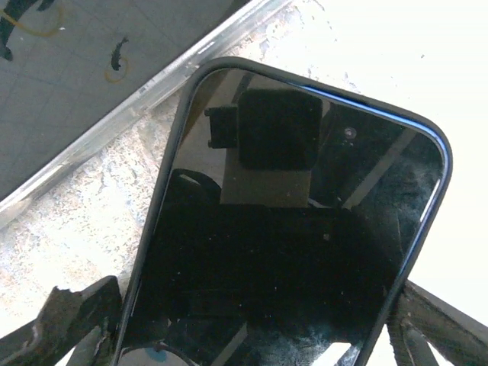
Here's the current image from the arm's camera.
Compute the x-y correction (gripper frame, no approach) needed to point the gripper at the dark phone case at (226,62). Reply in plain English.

The sideways and vertical offset from the gripper's axis to the dark phone case at (226,62) is 8 millimetres to the left and 67 millimetres up.

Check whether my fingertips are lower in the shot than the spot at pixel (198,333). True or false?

False.

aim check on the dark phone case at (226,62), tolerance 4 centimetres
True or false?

False.

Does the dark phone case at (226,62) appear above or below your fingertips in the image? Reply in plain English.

In the image, the dark phone case at (226,62) is above the fingertips.

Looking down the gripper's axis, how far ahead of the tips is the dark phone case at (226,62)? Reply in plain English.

The forward offset of the dark phone case at (226,62) from the gripper's fingertips along the approach axis is 12 millimetres.

